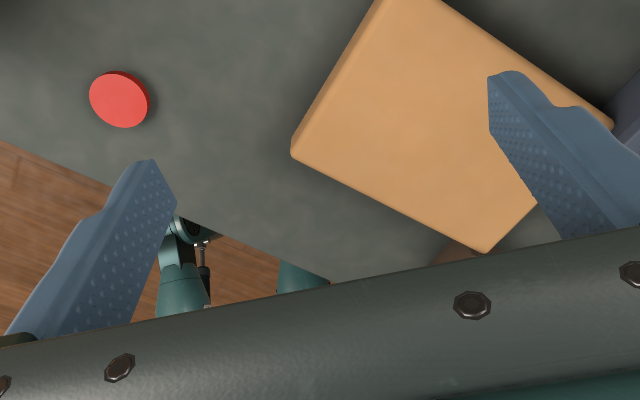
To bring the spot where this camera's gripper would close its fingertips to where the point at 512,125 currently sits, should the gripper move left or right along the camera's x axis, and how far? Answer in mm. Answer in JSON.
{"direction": "right", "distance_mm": 53}

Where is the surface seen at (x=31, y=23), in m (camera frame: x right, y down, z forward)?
(-0.306, -0.187, 0.478)

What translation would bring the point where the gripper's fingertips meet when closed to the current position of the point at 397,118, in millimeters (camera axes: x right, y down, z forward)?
(85, -70, 338)

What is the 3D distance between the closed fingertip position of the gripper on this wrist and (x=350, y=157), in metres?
0.366

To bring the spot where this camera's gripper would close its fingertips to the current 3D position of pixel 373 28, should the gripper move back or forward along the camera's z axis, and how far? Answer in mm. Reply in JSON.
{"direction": "forward", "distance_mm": 287}

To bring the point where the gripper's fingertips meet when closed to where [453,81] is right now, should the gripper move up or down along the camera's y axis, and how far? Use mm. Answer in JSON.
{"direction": "up", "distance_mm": 105}

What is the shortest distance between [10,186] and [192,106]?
1.257 meters

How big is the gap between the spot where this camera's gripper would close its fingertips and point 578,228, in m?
0.083

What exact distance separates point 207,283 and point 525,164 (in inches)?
40.74

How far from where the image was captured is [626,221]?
0.262 feet

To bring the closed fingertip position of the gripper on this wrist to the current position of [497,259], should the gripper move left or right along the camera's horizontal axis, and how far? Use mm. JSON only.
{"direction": "right", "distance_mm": 25}

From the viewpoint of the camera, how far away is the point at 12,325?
0.100 metres

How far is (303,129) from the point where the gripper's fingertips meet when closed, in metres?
0.357

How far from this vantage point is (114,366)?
0.065m

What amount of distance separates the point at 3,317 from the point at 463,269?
2.186 meters

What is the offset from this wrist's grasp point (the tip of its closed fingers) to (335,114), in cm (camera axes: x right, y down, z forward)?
(1.7, -7.4, 33.4)

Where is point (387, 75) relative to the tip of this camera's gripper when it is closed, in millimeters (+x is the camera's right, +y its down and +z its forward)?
(70, -109, 312)

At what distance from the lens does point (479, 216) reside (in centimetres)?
56.3

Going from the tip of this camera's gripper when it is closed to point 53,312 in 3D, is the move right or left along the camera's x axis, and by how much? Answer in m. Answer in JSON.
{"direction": "left", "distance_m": 0.059}

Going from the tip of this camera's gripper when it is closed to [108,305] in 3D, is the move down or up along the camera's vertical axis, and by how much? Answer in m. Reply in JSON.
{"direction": "down", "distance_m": 0.045}
